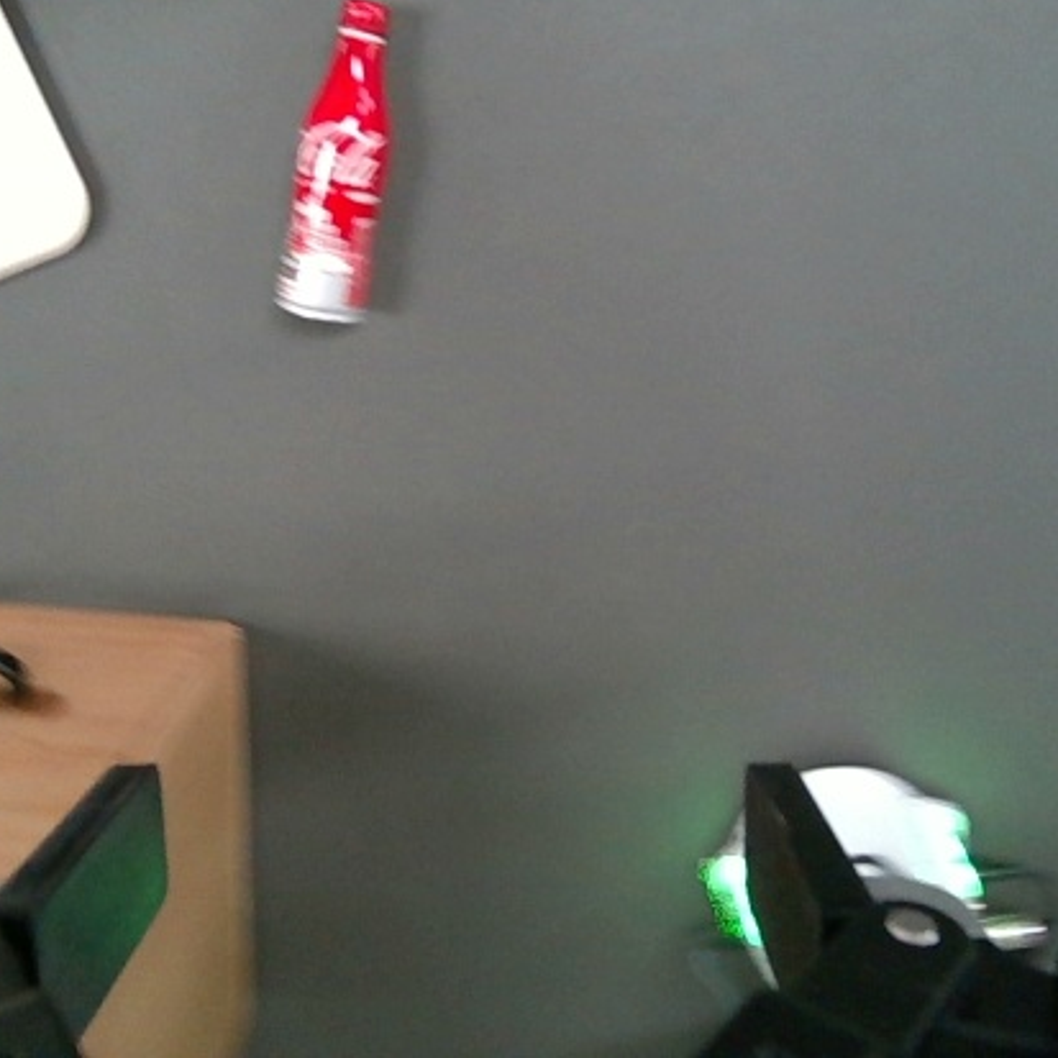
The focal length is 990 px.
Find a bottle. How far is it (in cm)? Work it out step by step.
Location: (344, 149)
Edges: (298, 153), (384, 165)
Span in the image = √((384 - 298)² + (165 - 153)²) = 87 px
True span ≈ 5.1 cm
Distance = focal length × true span / span in the image = 990 × 5.1 / 87 = 58.0 cm
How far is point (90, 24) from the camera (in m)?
0.60
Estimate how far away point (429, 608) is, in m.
0.70
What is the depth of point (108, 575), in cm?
69.9
